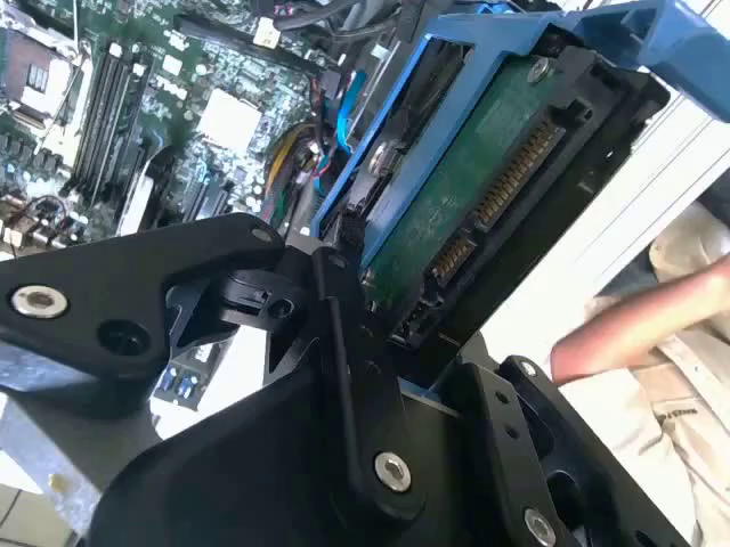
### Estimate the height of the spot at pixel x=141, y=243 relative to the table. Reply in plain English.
Measured up from the table, the spot at pixel x=141, y=243 is at 34.2 cm.

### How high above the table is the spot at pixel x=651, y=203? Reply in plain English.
The spot at pixel x=651, y=203 is 0.0 cm above the table.

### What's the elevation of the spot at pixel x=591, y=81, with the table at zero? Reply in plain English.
Relative to the table, the height of the spot at pixel x=591, y=81 is 32.7 cm.

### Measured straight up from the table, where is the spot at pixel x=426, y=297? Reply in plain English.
Measured up from the table, the spot at pixel x=426, y=297 is at 33.0 cm.

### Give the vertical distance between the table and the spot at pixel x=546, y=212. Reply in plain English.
Measured up from the table, the spot at pixel x=546, y=212 is at 33.2 cm.

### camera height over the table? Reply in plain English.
The camera is 41.7 cm above the table.

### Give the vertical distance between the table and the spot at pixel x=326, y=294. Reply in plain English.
Measured up from the table, the spot at pixel x=326, y=294 is at 33.7 cm.

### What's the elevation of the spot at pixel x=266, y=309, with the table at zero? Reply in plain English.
The spot at pixel x=266, y=309 is 32.7 cm above the table.

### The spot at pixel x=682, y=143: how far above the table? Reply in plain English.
Relative to the table, the height of the spot at pixel x=682, y=143 is 0.0 cm.

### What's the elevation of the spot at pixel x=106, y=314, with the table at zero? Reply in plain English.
Relative to the table, the height of the spot at pixel x=106, y=314 is 36.3 cm.

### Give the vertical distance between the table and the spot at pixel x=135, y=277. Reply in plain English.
The spot at pixel x=135, y=277 is 35.2 cm above the table.

